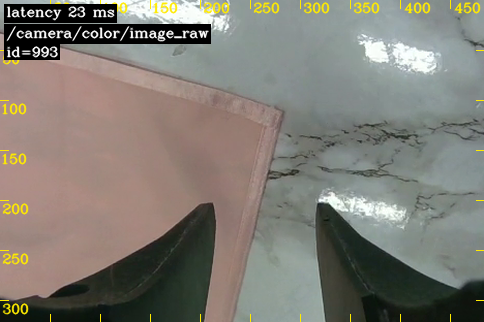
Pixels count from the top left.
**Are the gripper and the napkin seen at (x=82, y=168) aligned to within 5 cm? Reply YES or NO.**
NO

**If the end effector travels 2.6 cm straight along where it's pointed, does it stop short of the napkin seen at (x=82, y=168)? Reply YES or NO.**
YES

